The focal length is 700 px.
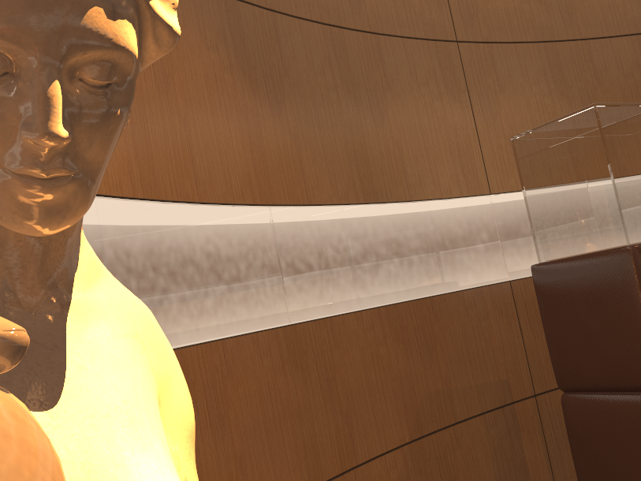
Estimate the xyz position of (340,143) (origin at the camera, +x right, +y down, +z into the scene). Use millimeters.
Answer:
(77, -376, 2705)

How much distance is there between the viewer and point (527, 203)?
106 inches

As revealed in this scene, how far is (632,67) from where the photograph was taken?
363cm

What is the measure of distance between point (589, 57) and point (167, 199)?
2577 mm

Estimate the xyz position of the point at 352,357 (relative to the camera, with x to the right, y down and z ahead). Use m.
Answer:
(0.12, 0.42, 2.51)

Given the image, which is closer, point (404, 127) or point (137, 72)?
point (137, 72)

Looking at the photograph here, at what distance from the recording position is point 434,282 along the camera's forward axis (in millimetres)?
2915

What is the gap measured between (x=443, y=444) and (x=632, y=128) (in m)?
1.38

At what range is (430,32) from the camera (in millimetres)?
3193

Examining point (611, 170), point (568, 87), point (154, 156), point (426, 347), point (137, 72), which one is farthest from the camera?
point (568, 87)

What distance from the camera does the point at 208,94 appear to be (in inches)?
87.0

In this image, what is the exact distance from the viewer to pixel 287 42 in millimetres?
2603

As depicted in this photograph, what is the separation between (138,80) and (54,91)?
159 centimetres

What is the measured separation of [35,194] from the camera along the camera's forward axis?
45cm

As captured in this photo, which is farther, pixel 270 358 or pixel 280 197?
pixel 280 197

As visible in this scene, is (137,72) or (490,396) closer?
(137,72)

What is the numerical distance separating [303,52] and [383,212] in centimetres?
70

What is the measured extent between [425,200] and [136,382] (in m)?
2.50

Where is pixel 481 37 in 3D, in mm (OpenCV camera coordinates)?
(781, -985, 3350)

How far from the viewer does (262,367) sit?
7.07 feet

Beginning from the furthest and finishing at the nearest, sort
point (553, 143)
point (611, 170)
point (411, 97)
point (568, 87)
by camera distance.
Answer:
point (568, 87) → point (411, 97) → point (553, 143) → point (611, 170)

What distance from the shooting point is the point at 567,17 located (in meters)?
3.58

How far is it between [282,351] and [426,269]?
892 mm
